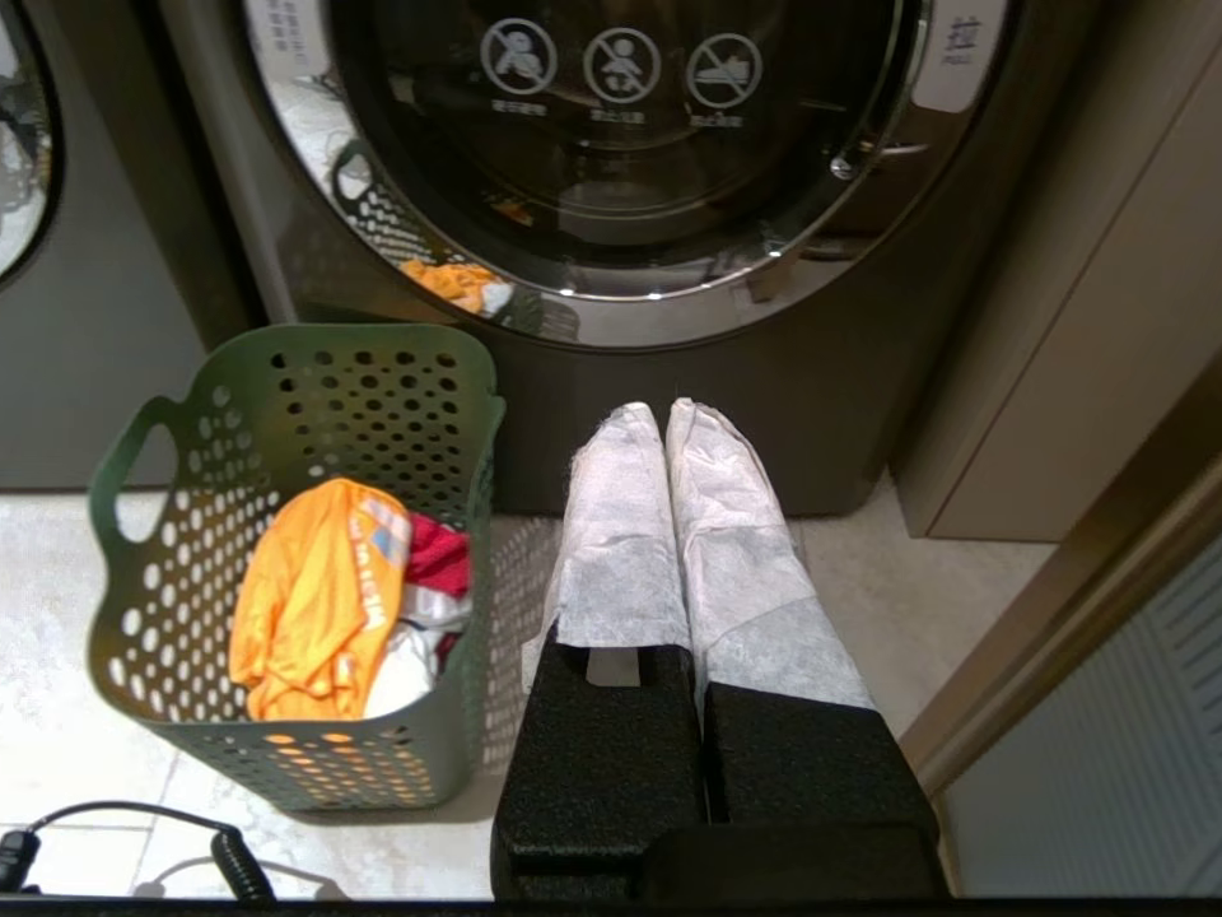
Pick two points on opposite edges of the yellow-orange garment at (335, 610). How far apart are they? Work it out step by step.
Actual size ~ 14.3 cm
Endpoints: (243, 580), (391, 629)
Size in pixels = sqrt((391 - 243)**2 + (629 - 580)**2) = 156 px
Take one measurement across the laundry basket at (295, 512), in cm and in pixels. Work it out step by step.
Actual size ~ 42.3 cm
Endpoints: (295, 325), (295, 810)
Size in pixels = 810 - 325 = 485 px
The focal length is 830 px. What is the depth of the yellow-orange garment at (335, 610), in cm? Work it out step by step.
Depth = focal length * actual size / size in pixels = 830 * 14.3 / 156 = 76.1 cm
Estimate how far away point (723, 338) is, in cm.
73.9
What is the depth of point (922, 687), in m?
0.848
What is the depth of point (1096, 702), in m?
0.476
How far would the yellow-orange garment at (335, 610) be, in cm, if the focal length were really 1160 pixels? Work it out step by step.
Depth = focal length * actual size / size in pixels = 1160 * 14.3 / 156 = 106.3 cm
